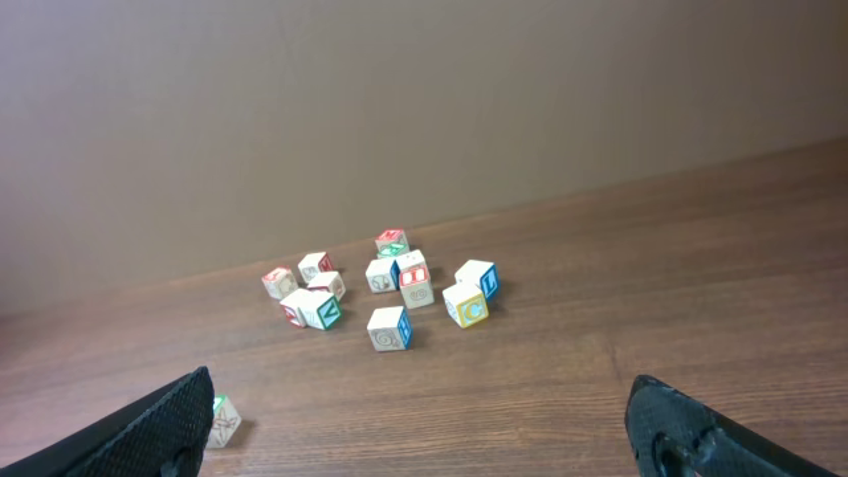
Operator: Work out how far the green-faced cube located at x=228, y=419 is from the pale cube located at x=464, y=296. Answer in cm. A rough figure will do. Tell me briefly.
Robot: It's about 23 cm.
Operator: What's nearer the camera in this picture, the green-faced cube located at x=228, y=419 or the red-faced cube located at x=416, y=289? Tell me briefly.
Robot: It looks like the green-faced cube is nearer.
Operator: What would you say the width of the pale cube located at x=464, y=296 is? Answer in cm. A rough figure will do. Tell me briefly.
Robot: 4 cm, roughly.
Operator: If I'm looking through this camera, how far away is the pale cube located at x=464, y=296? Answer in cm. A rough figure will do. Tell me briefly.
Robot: 40 cm, roughly.
